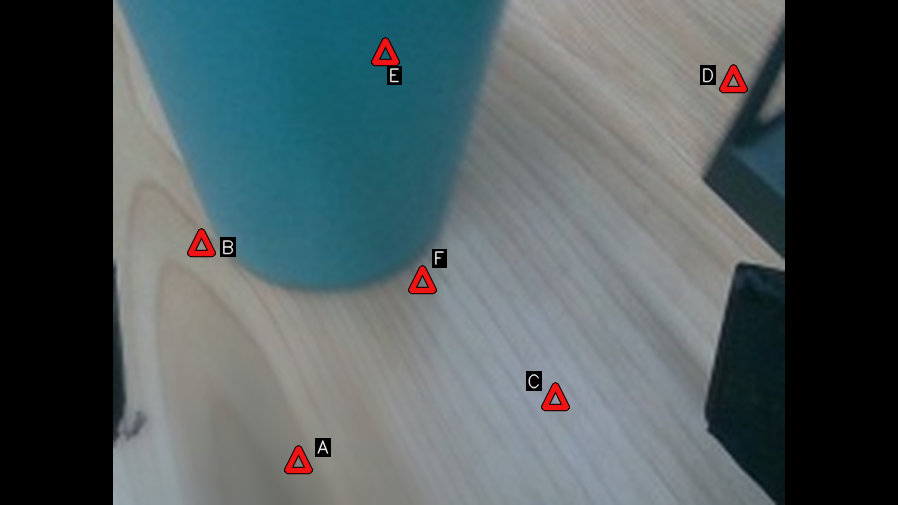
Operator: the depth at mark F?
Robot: 16.9 cm
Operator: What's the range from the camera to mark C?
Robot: 15.4 cm
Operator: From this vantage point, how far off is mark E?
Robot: 11.3 cm
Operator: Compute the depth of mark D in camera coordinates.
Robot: 22.2 cm
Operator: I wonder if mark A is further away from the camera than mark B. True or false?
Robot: false
